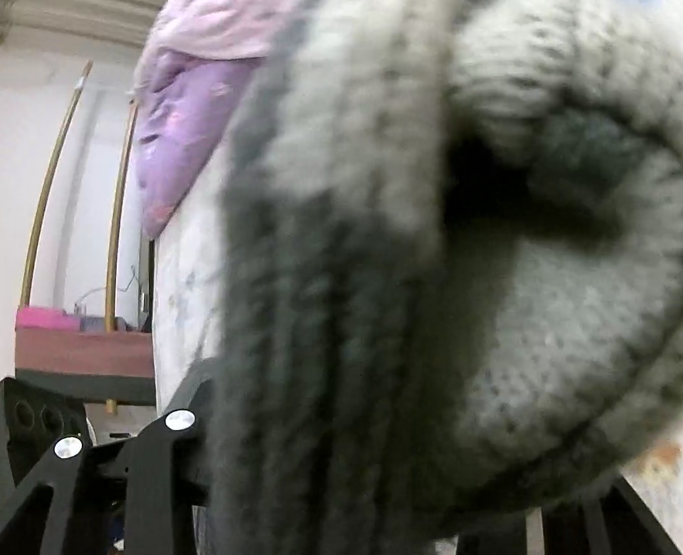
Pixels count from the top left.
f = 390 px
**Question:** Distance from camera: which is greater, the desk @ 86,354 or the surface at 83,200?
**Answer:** The surface at 83,200 lies farther out.

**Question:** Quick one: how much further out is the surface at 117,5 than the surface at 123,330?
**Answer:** Around 0.47 m, I think.

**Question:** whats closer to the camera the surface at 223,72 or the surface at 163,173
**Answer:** The surface at 223,72 is closer.

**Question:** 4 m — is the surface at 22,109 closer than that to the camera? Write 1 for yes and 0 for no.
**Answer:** 1

